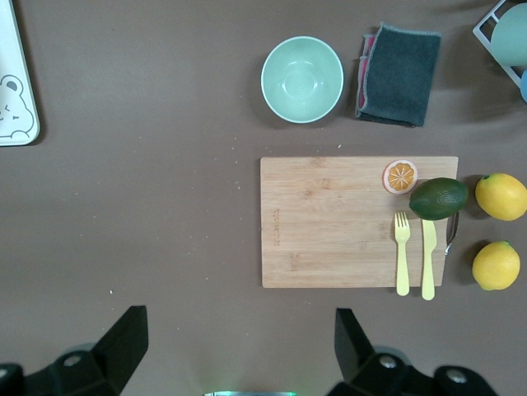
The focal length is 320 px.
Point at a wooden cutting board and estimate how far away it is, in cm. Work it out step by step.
Pixel: (354, 221)
Edges: (358, 157), (358, 287)
Apparent size = 287 - 157 = 130 px
Actual size: about 23.7 cm
Distance = focal length * actual size / apparent size = 320 * 23.7 / 130 = 58.3 cm
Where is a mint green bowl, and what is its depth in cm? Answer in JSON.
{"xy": [302, 80], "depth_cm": 50.1}
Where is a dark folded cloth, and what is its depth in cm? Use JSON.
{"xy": [399, 74], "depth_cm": 49.2}
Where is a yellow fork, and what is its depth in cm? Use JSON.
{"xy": [403, 264], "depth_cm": 56.5}
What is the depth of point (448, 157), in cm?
52.5
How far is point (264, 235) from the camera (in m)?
0.563
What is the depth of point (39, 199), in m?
0.566
